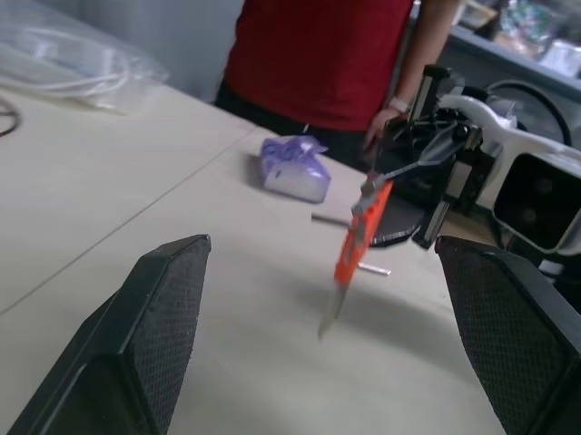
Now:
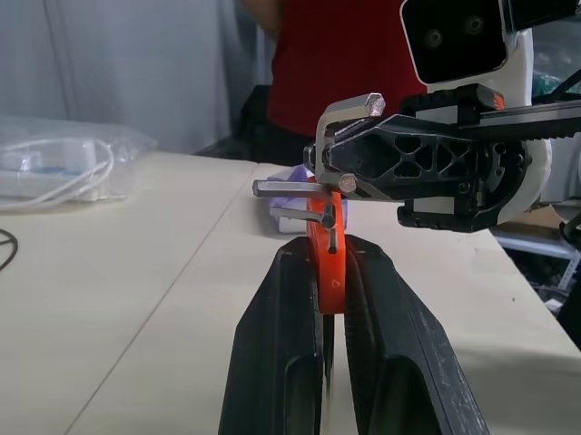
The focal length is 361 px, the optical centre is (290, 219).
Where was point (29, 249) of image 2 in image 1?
[32, 128]
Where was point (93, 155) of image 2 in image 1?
[109, 64]
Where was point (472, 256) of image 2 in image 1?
[421, 258]
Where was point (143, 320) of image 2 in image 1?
[129, 216]
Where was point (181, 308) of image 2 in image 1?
[164, 218]
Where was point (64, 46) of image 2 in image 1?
out of view
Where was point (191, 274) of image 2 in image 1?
[178, 194]
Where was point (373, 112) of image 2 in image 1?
moved
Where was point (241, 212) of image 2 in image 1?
[232, 160]
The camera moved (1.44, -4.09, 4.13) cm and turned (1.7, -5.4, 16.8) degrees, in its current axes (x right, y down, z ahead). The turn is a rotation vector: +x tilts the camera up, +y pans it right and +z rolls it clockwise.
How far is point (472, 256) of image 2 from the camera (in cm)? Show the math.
In image 1: (421, 258)
Lens distortion: small
Without the rotation = (421, 258) rotated by (-1.7, 5.4, -16.8) degrees = (468, 224)
Shift in y = 224 − 256 = -32 px
Pixels from centre = 224 − 219 = 5 px
Depth = (focal length × move down − pixels from centre × move ahead) ÷ shift = (361 × (-4.09) − 5 × 4.13) ÷ (-32) = (-1476.49 − 20.65) ÷ (-32) = -1497.14 ÷ (-32) = 46.8 cm
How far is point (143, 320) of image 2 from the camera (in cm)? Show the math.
In image 1: (129, 216)
Lens distortion: small
Without the rotation = (129, 216) rotated by (-1.7, 5.4, -16.8) degrees = (175, 267)
Shift in y = 267 − 320 = -53 px
Pixels from centre = 267 − 219 = 48 px
Depth = (focal length × move down − pixels from centre × move ahead) ÷ shift = (361 × (-4.09) − 48 × 4.13) ÷ (-53) = (-1476.49 − 198.24) ÷ (-53) = -1674.73 ÷ (-53) = 31.6 cm
